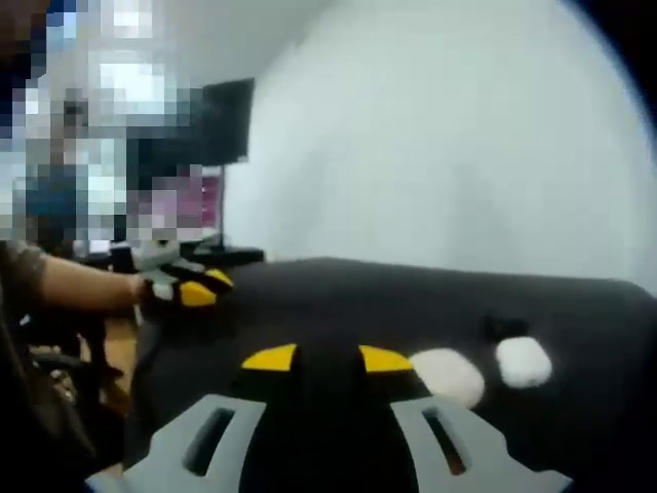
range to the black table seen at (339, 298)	36 centimetres
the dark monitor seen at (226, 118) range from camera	64 centimetres
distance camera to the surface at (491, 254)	45 centimetres
